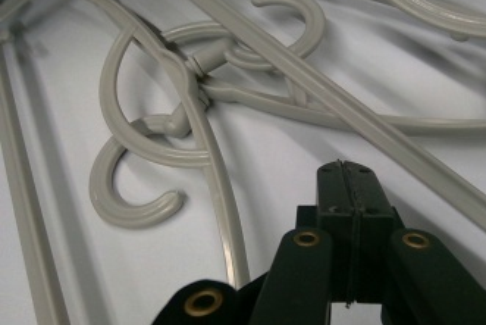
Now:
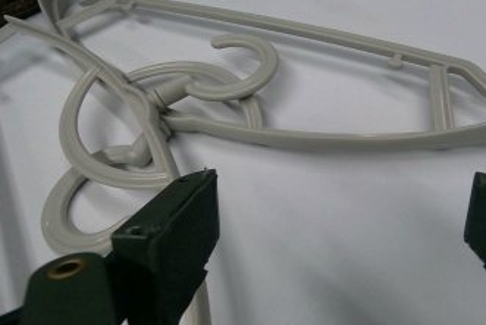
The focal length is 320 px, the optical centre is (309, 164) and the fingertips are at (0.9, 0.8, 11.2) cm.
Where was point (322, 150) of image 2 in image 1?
[370, 132]
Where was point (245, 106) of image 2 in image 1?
[288, 77]
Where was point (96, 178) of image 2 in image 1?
[137, 152]
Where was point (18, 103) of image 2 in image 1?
[56, 58]
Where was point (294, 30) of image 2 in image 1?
out of view
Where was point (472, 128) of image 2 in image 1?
out of view
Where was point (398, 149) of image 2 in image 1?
[455, 137]
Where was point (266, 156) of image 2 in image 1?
[308, 134]
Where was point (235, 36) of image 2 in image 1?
out of view
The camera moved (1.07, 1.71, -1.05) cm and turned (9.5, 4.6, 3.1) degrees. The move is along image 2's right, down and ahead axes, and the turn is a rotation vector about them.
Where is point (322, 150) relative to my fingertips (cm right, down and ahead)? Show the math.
Match in image 1: (370, 132)
Lens distortion: small
With the camera's turn undone = (370, 132) rotated by (-9.5, -4.6, -3.1) degrees = (343, 183)
Disparity in y = 183 − 150 = 33 px
Pixels from centre = 183 − 164 = 19 px
Depth = (focal length × move down − pixels from centre × move ahead) / disparity = (320 × 1.71 − 19 × (-1.05)) / 33 = (547.2 − (-19.95)) / 33 = 567.15 / 33 = 17.2 cm
Right of the camera = (x − centre x) × depth / focal length = (322 − 309) × 17.2 / 320 = 0.7 cm
Down from the camera = (y − centre y) × depth / focal length = (150 − 164) × 17.2 / 320 = -0.8 cm
From the fingertips = (right, down, depth) − fingertips = (0.7, -0.8, 17.2) − (0.9, 0.8, 11.2) = (-0.2, -1.6, 6.0) cm
Between the fingers? no
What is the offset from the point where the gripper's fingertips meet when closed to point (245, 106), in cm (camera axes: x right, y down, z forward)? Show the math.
Match in image 1: (288, 77)
Lens distortion: small
With the camera's turn undone = (288, 77) rotated by (-9.5, -4.6, -3.1) degrees = (260, 133)
Disparity in y = 133 − 106 = 27 px
Pixels from centre = 133 − 164 = -31 px
Depth = (focal length × move down − pixels from centre × move ahead) / disparity = (320 × 1.71 − (-31) × (-1.05)) / 27 = (547.2 − 32.55) / 27 = 514.65 / 27 = 19.1 cm
Right of the camera = (x − centre x) × depth / focal length = (245 − 309) × 19.1 / 320 = -3.8 cm
Down from the camera = (y − centre y) × depth / focal length = (106 − 164) × 19.1 / 320 = -3.5 cm
From the fingertips = (right, down, depth) − fingertips = (-3.8, -3.5, 19.1) − (0.9, 0.8, 11.2) = (-4.7, -4.3, 7.9) cm
Between the fingers? no
